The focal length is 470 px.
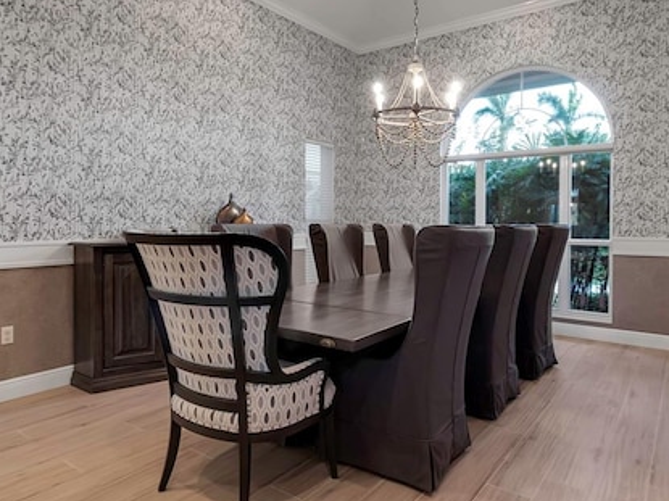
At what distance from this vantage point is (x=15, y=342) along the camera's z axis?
2.96 metres

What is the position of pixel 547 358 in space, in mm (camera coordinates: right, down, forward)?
(1567, 789, 3481)

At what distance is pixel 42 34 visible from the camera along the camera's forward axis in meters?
2.99

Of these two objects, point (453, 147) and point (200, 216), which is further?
point (453, 147)

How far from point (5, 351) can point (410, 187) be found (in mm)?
4226

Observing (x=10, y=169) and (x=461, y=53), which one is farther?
(x=461, y=53)

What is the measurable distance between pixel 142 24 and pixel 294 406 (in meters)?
3.22

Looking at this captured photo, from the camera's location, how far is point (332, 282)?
3.12 meters

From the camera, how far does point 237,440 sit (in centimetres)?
168

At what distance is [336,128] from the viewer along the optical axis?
5.68m

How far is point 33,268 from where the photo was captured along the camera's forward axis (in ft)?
9.90

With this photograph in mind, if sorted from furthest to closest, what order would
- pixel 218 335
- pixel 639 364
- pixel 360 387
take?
pixel 639 364, pixel 360 387, pixel 218 335

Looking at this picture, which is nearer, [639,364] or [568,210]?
[639,364]

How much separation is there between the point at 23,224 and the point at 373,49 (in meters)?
4.43

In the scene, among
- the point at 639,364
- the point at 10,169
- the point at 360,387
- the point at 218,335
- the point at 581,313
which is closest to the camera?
the point at 218,335

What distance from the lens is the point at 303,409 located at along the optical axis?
1.81 m

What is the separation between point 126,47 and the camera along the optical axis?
11.3ft

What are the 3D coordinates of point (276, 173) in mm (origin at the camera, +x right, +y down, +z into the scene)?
(-603, -814, 4871)

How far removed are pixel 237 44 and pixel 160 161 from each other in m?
1.46

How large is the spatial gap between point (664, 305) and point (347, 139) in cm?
374

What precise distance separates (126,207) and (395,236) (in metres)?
2.13

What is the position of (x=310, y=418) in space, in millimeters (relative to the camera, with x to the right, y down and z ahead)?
(-93, 646, 1842)

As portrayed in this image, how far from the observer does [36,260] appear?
3.02 m
